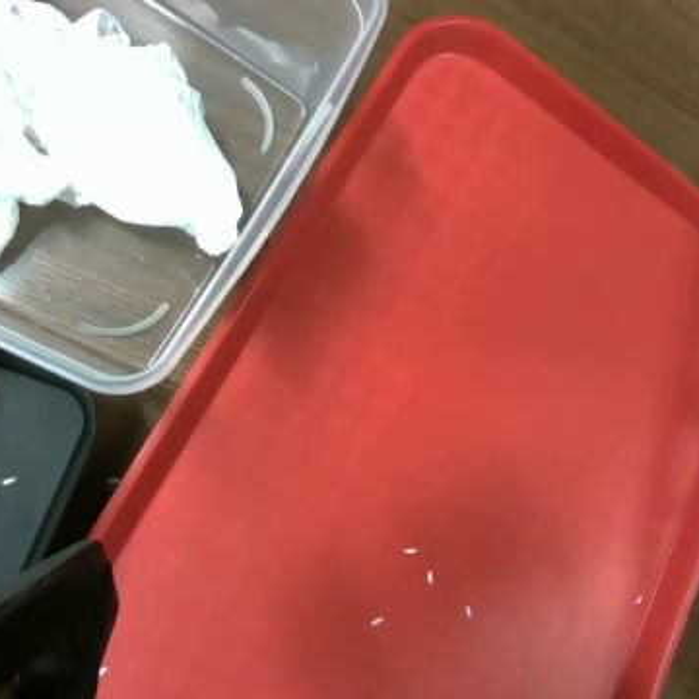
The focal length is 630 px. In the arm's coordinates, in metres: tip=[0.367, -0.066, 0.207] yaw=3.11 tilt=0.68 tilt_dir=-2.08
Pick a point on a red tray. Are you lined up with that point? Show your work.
Red tray: pixel (472, 395)
Where the gripper would land, going straight down: (262, 478)
Offset right in the image: about 0.108 m
Offset up in the image: about 0.042 m
Image right, in the arm's axes = (cos(yaw), sin(yaw)) = (cos(3.11), sin(3.11)) = (-1.000, 0.032)
Image up, in the arm's axes = (-sin(yaw), cos(yaw)) = (-0.032, -1.000)
Move = offset right * image right + offset up * image up = 0.108 * (-1.000, 0.032) + 0.042 * (-0.032, -1.000) = (-0.109, -0.039) m
Target = tip + move = (0.367, -0.066) + (-0.109, -0.039) = (0.258, -0.105) m
Length of the move = sqrt((-0.109)^2 + (-0.039)^2) = 0.116 m
Lined up (within 0.02 m)? 0.116 >= 0.02, so no
